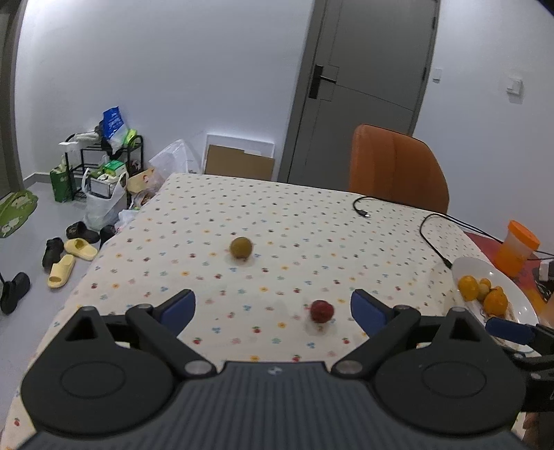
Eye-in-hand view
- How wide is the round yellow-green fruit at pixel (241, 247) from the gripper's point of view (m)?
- 0.028 meters.
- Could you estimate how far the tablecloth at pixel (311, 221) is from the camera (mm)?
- 429 millimeters.
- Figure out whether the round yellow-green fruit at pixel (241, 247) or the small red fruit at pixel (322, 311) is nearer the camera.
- The small red fruit.
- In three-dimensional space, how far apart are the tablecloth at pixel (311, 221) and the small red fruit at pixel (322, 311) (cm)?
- 21.0 centimeters.
